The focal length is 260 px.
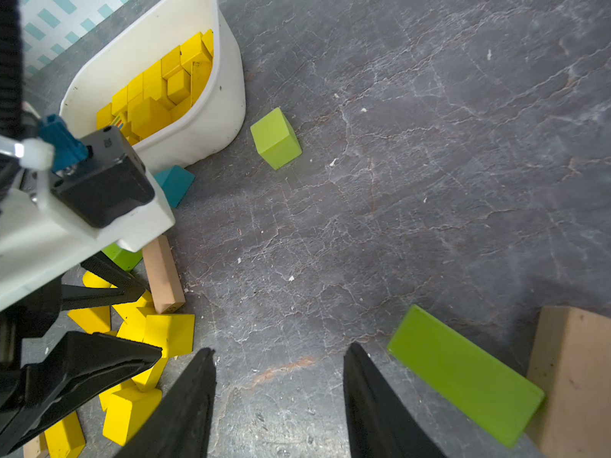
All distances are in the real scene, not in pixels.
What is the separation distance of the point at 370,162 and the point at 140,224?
0.17m

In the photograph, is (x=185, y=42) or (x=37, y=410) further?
(x=185, y=42)

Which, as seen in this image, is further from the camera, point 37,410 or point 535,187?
point 535,187

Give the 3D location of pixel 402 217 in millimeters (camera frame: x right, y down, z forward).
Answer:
(67, -8, 191)

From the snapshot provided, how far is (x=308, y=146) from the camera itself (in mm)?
229

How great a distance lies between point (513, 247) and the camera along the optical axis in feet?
0.55

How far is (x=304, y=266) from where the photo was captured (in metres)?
0.21

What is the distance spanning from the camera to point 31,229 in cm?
9.4

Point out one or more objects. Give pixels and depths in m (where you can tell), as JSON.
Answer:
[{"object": "flat green block", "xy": [465, 374], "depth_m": 0.136}, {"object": "tan block", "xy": [589, 376]}, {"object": "teal block", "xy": [175, 184], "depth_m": 0.251}, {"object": "green cube", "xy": [275, 138], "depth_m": 0.205}]

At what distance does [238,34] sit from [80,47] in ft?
1.48

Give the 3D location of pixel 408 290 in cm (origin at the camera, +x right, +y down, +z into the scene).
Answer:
(6.6, 3.7, 17.9)

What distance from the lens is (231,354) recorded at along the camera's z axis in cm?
21.0

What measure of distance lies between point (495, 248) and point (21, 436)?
278mm

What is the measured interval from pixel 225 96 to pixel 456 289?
22.1 cm

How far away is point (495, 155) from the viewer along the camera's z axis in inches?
7.13

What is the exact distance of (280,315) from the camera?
0.20 metres

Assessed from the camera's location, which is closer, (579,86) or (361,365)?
(361,365)

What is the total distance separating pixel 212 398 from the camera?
9.3 centimetres
